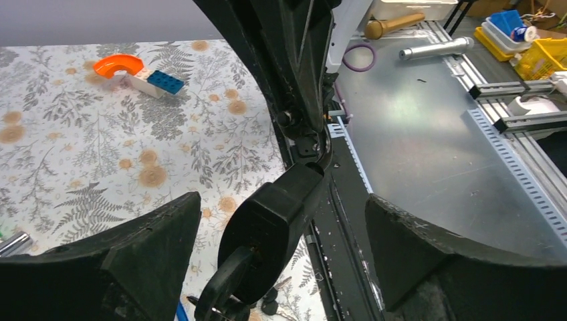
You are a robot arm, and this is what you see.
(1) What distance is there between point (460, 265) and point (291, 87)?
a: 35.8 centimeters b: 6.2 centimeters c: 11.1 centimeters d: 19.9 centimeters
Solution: c: 11.1 centimeters
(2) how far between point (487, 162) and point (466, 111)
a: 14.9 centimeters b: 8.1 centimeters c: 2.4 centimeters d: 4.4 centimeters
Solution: a: 14.9 centimeters
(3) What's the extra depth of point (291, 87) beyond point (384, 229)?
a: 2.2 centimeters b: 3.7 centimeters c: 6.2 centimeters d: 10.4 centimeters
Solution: b: 3.7 centimeters
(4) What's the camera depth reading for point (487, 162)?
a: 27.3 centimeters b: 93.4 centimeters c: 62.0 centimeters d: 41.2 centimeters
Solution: c: 62.0 centimeters
